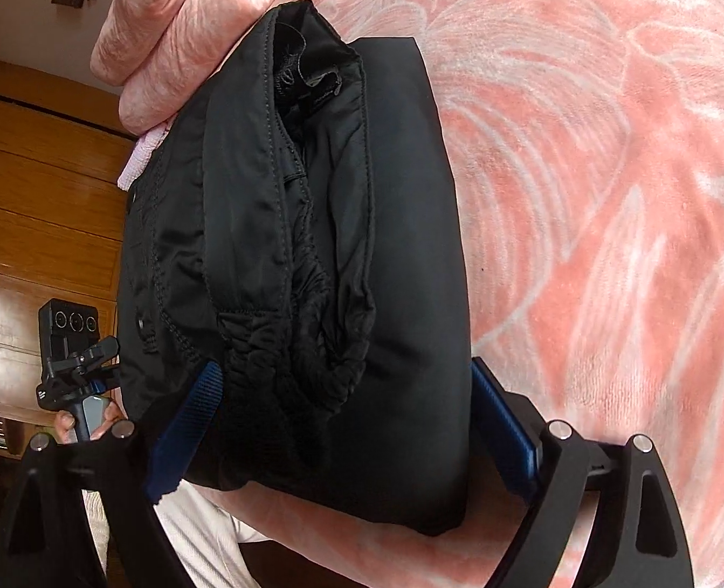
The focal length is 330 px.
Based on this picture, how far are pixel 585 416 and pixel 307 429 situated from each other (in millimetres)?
90

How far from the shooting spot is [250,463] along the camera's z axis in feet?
0.362

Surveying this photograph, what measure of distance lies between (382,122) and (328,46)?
0.038m

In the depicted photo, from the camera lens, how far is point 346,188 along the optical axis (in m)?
0.096

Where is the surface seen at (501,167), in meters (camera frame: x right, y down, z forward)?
(0.056, -0.049, 0.116)

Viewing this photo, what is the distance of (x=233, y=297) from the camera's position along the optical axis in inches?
3.65

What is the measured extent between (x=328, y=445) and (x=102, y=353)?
0.247 metres

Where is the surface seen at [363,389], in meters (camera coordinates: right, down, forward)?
(0.001, 0.030, 0.101)

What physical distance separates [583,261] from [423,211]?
5.7 cm

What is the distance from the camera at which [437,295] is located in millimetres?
99

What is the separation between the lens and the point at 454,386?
9.4 centimetres

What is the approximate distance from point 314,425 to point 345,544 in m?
0.080

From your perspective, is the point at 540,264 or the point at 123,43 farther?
the point at 123,43

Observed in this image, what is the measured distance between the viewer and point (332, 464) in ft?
0.346

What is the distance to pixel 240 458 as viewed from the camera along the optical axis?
0.365 ft

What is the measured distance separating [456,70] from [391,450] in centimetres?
17.0

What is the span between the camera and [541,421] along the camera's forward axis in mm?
78

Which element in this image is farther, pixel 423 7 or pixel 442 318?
pixel 423 7

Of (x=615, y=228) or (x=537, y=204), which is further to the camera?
(x=537, y=204)

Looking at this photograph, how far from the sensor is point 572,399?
0.282 ft

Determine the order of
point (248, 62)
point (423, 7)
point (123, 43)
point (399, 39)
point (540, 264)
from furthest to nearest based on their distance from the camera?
1. point (123, 43)
2. point (423, 7)
3. point (399, 39)
4. point (540, 264)
5. point (248, 62)

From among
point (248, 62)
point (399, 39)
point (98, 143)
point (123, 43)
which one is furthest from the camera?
point (98, 143)

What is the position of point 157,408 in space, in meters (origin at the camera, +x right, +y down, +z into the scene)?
(-0.057, 0.033, 0.077)
